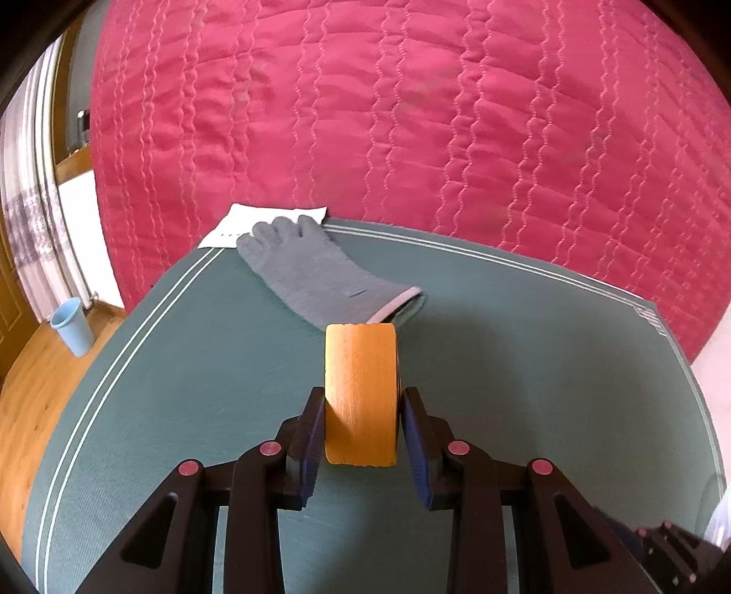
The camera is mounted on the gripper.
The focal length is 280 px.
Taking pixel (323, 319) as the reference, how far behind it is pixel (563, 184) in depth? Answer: ~8.3 cm
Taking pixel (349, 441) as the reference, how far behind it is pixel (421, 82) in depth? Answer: ~13.9 cm
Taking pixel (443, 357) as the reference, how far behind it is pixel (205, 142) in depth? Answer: ~9.3 cm
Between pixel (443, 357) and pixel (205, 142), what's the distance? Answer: ~42.4 cm
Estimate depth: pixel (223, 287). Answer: ~24.2 cm
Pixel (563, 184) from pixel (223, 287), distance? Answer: ~44.1 cm
